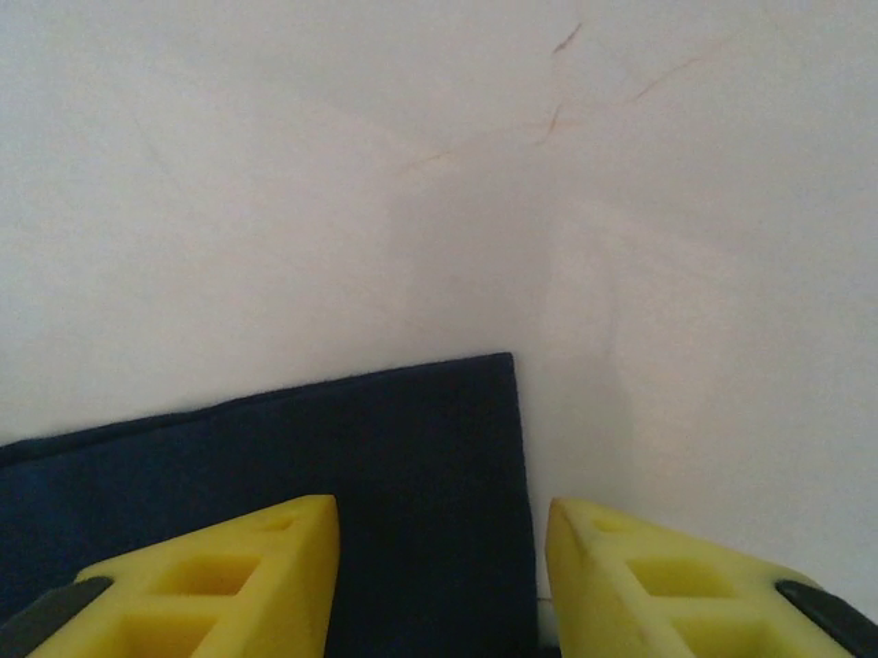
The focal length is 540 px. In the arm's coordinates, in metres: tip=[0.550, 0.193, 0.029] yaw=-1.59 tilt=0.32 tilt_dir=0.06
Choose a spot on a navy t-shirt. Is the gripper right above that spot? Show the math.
Navy t-shirt: pixel (343, 468)
Where the gripper would land: (444, 508)
Error right in the picture ≈ -0.019 m
Error up in the picture ≈ 0.007 m
Picture right, in the arm's axes = (cos(yaw), sin(yaw)) = (cos(-1.59), sin(-1.59)) = (-0.019, -1.000)
Picture up, in the arm's axes = (-sin(yaw), cos(yaw)) = (1.000, -0.019)
Move = error right · picture right + error up · picture up = -0.019 · (-0.019, -1.000) + 0.007 · (1.000, -0.019) = (0.007, 0.019) m
New position = tip + move = (0.550, 0.193) + (0.007, 0.019) = (0.557, 0.212) m
Distance to move = √(0.007² + 0.019²) = 0.02025 m
Lined up (within 0.02 m)? 0.02025 ≥ 0.02, so no
